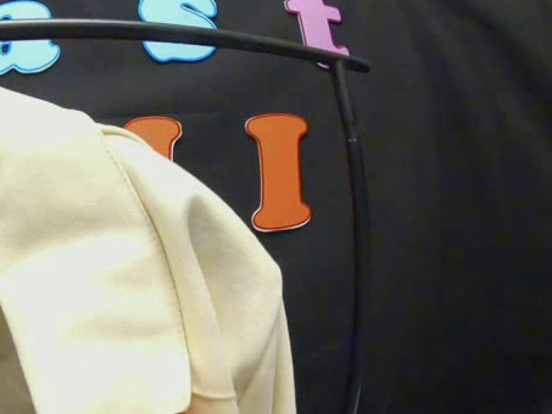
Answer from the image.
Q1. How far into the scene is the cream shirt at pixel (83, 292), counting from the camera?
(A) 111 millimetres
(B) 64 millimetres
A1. (A)

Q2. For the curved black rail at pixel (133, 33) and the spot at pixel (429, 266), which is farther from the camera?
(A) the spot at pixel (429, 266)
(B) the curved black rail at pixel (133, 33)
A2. (A)

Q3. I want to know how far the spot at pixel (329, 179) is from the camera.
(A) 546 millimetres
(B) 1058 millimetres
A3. (B)

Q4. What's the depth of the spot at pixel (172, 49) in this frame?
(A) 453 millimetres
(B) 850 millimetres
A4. (B)

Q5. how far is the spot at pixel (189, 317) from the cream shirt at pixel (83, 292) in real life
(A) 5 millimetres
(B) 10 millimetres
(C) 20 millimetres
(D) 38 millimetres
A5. (D)

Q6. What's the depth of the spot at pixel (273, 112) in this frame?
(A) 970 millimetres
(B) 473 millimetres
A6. (A)

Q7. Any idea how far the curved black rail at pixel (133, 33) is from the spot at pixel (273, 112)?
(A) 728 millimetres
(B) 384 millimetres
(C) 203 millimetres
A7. (A)

